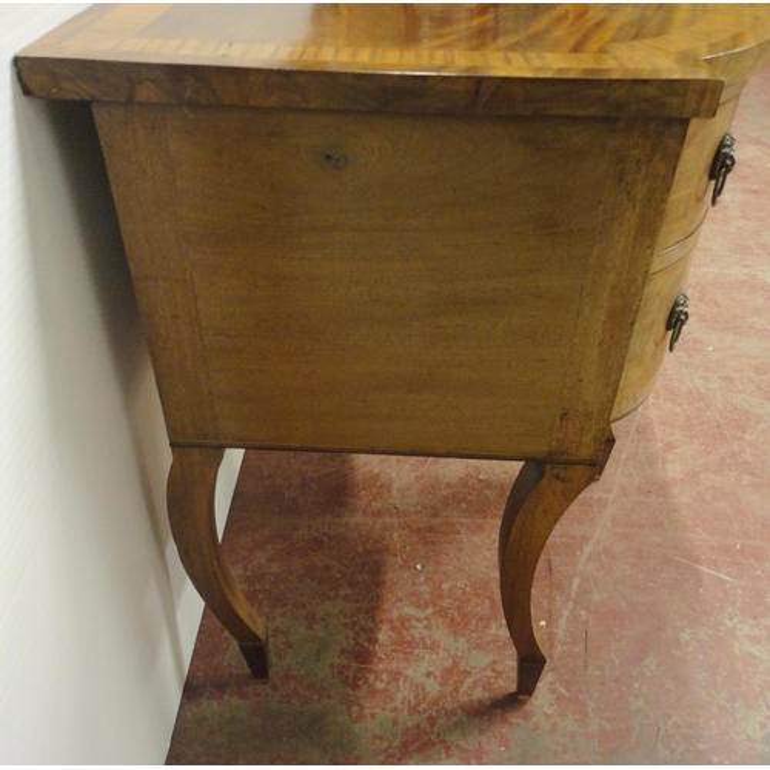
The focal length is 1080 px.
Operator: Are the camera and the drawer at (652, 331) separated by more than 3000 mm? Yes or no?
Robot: No
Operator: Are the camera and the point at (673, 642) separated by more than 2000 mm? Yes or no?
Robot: No
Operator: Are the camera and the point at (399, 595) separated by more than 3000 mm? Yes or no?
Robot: No
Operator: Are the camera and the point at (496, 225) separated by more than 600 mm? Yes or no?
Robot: Yes
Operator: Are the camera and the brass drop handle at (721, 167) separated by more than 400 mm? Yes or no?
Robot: Yes
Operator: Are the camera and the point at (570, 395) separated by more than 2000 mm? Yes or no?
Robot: No
